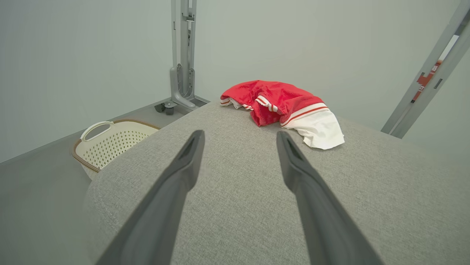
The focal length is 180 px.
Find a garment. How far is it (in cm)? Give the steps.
Position in the image: (306, 106)
Endpoints: (231, 87), (341, 131)
Size in pixels = √((341 − 231)² + (131 − 87)²) = 118 px
Real size ≈ 25.5 cm
Depth = focal length × real size / size in pixels = 180 × 25.5 / 118 = 38.9 cm
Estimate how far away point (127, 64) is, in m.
0.73
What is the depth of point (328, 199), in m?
0.07
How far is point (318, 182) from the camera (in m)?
0.07
